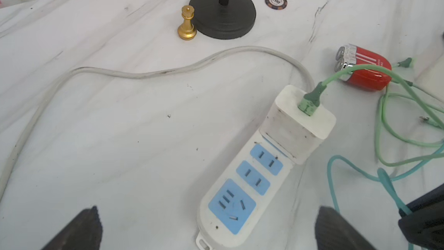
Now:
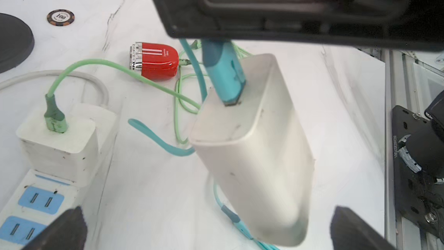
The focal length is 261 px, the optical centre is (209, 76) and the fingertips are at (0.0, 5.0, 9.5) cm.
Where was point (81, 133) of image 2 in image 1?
[324, 123]
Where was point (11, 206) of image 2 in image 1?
[245, 153]
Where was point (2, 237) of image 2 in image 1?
[239, 174]
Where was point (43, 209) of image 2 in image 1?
[267, 167]
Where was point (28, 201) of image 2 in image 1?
[257, 155]
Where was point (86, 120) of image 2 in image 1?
[328, 113]
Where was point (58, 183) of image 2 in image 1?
[279, 151]
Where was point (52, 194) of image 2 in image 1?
[273, 158]
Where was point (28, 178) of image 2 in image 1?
[257, 136]
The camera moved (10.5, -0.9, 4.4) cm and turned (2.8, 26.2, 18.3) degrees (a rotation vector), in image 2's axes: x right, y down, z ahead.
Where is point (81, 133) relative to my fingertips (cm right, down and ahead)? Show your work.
In image 1: (324, 123)
Lens distortion: small
Corrected for the turn = (324, 123) rotated by (-2.8, -26.2, -18.3) degrees = (210, 114)
Parallax in x = 210 - 81 = 129 px
Pixels from centre = 210 - 209 = 1 px
Depth = (focal length · move right - pixels from centre · move ahead) / parallax = (261 · 10.5 - 1 · 4.4) / 129 = (2740.5 - 4.4) / 129 = 2736.1 / 129 = 21.2 cm
Right of the camera ≈ -10.4 cm
Down from the camera ≈ 4.4 cm
From the fingertips = (right, down, depth) - fingertips = (-10.4, 4.4, 21.2) - (0.0, 5.0, 9.5) = (-10.4, -0.6, 11.7) cm
Between the fingers? no
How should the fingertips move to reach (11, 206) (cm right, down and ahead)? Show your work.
In image 1: (245, 153)
Lens distortion: small
Corrected for the turn = (245, 153) rotated by (-2.8, -26.2, -18.3) degrees = (150, 173)
Parallax in x = 150 - 11 = 139 px
Pixels from centre = 150 - 209 = -59 px
Depth = (focal length · move right - pixels from centre · move ahead) / parallax = (261 · 10.5 - (-59) · 4.4) / 139 = (2740.5 - (-259.6)) / 139 = 3000.1 / 139 = 21.6 cm
Right of the camera ≈ -16.4 cm
Down from the camera ≈ 10.1 cm
From the fingertips = (right, down, depth) - fingertips = (-16.4, 10.1, 21.6) - (0.0, 5.0, 9.5) = (-16.4, 5.1, 12.1) cm
Between the fingers? no
